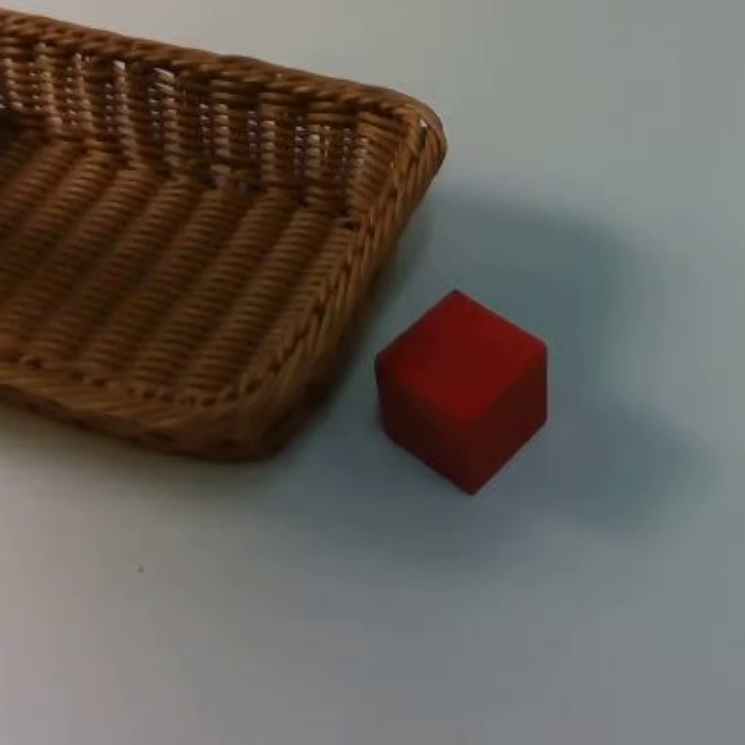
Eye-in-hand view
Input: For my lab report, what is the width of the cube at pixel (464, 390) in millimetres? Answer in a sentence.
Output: A gripper closing on the cube at pixel (464, 390) needs an opening of about 68 mm.
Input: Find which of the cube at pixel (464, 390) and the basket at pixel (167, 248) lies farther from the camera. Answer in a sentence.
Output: Looking at the cube at pixel (464, 390) and the basket at pixel (167, 248), the one further back is the basket.
